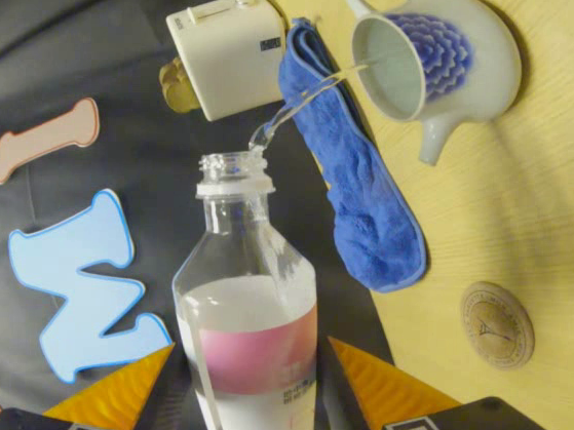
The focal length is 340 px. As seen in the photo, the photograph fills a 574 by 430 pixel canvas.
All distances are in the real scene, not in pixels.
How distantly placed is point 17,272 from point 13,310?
0.305 ft

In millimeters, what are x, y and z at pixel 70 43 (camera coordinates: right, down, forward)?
(-365, -342, 404)

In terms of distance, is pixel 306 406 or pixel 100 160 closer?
pixel 306 406

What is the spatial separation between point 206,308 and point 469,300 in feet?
0.895

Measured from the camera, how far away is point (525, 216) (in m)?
0.180

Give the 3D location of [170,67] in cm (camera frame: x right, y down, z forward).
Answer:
(-18.6, -28.0, 46.9)

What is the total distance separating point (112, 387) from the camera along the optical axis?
0.281ft

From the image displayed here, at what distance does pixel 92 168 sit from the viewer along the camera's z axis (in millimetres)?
499

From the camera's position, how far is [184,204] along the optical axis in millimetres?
511

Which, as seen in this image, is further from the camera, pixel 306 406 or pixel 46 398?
pixel 46 398

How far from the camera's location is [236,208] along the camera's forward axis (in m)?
0.115

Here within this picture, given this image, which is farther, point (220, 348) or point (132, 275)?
point (132, 275)

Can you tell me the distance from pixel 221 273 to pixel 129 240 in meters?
0.444

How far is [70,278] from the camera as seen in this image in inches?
18.61

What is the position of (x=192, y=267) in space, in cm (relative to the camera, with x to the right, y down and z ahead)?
(-3.5, 2.2, 11.6)

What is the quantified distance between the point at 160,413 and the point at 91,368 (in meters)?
0.531

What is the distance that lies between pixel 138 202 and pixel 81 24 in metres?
0.389

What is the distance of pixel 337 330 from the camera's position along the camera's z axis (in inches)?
20.10

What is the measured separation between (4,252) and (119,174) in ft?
1.066

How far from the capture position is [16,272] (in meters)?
0.468

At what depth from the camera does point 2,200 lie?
0.490 metres
